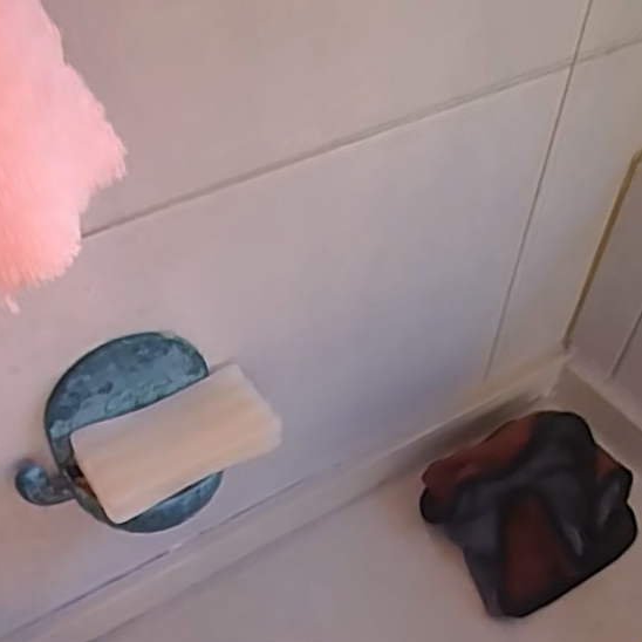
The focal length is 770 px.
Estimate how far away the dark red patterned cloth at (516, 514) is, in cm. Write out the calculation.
Endpoints: (469, 573), (630, 471)
Physical size ~ 14.7 cm
Apparent size = sqrt((630 - 469)**2 + (573 - 471)**2) = 191 px
Distance from the camera = focal length * physical size / apparent size = 770 * 14.7 / 191 = 59.3 cm
